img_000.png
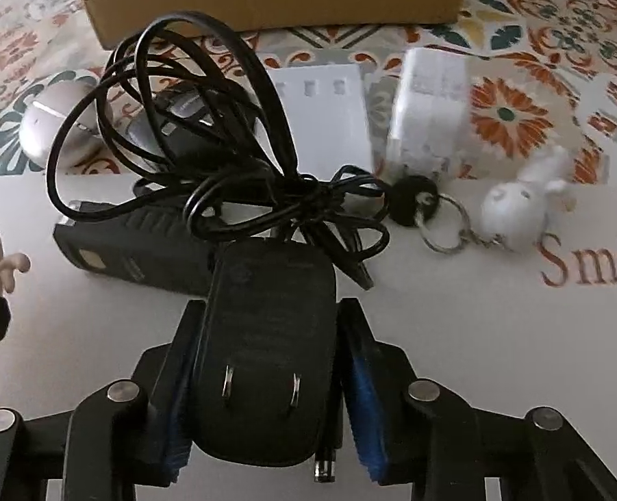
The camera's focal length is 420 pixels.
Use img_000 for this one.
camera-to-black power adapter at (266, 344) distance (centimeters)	8.9
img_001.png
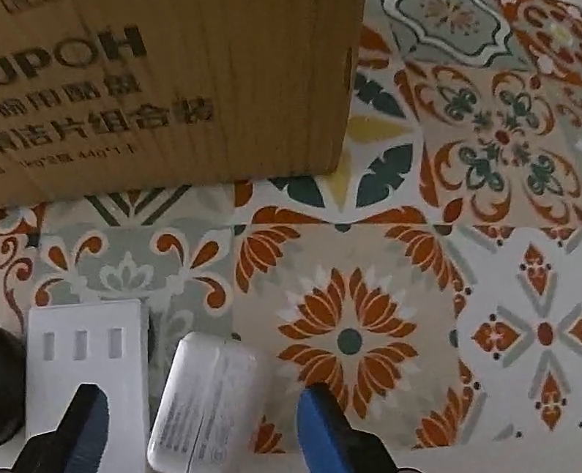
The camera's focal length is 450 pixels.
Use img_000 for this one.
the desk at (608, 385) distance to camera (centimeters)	12.7
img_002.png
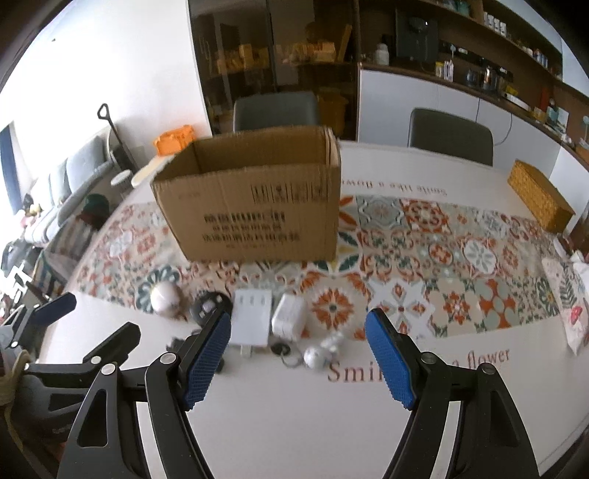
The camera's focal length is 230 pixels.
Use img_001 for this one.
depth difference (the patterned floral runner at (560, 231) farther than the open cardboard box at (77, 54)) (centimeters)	8.1
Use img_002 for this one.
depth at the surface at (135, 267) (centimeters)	34.6
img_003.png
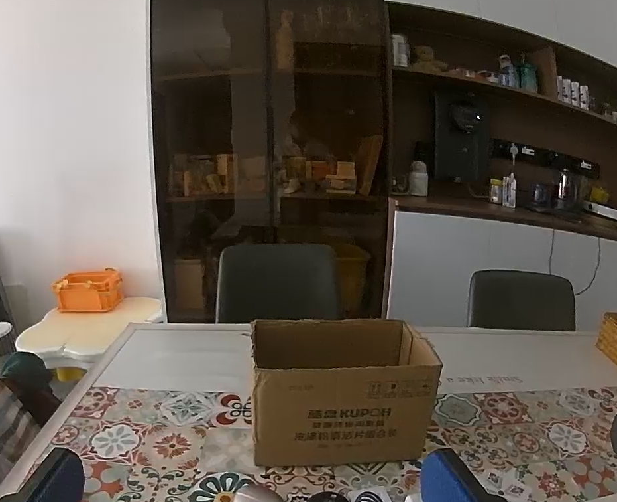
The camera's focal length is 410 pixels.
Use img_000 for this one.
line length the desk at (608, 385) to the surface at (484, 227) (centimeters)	8.3
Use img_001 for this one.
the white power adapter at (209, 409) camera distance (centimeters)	11.6
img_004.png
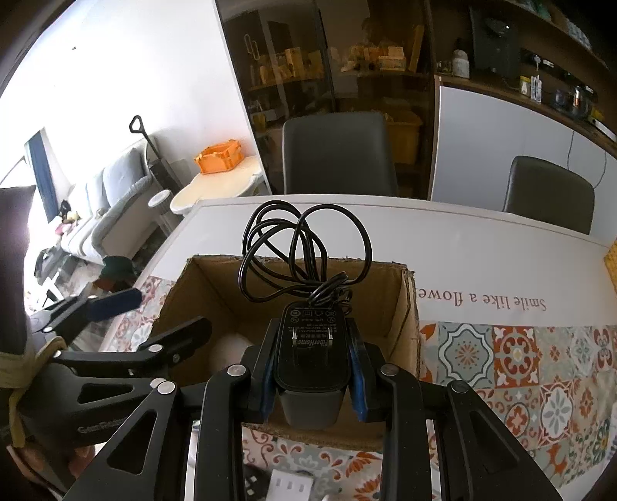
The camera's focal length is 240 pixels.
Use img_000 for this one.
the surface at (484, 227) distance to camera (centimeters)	14.8
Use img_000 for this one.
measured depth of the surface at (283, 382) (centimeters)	8.6
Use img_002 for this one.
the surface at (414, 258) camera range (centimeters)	32.0
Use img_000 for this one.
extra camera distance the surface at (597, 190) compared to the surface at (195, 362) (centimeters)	7.7
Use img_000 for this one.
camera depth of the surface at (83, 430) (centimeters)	6.3
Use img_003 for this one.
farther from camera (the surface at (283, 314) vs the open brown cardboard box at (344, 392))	surface at (283, 314)
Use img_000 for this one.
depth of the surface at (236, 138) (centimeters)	16.0
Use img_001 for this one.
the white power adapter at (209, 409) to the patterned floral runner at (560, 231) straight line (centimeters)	18.0
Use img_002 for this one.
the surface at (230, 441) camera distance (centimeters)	17.4
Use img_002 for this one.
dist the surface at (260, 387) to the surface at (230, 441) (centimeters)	7.8
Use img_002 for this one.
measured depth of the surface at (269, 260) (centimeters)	32.4
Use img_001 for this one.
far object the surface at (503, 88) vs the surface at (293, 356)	surface at (503, 88)
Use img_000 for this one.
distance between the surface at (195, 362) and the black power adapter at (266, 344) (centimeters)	1.6
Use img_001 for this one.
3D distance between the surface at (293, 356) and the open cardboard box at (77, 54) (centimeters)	12.8
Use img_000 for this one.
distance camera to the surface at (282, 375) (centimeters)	8.6
